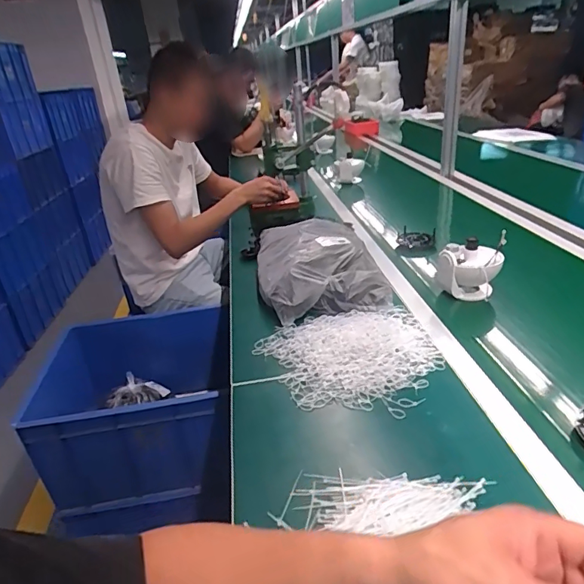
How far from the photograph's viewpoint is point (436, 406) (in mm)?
629

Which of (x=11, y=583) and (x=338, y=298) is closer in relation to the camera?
(x=11, y=583)

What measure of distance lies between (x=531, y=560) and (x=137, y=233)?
4.083 ft

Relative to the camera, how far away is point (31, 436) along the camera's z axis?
92.9 centimetres

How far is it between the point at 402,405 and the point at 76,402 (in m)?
0.987

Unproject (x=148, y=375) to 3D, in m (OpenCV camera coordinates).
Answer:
(-0.418, 0.245, 1.311)

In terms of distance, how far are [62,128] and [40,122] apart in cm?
24.5

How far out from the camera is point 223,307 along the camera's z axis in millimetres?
1299

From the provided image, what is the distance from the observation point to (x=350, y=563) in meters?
0.280

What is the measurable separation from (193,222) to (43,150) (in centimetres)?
139.4

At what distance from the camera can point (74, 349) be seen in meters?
1.246

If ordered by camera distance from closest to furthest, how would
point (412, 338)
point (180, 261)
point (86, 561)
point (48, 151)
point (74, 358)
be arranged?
point (86, 561) < point (412, 338) < point (74, 358) < point (180, 261) < point (48, 151)

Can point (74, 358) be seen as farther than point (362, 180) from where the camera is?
No

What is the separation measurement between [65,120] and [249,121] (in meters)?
0.957

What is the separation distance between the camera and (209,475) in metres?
1.007

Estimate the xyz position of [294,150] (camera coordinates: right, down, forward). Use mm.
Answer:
(6, -426, 1348)

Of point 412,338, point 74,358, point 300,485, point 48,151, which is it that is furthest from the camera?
point 48,151

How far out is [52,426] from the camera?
3.040 ft

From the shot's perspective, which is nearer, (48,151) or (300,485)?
(300,485)

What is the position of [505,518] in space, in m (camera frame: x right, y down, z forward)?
(0.124, 0.132, 0.261)

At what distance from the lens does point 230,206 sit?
1.334 m

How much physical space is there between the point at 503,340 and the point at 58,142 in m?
2.396

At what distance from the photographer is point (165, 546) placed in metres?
0.348
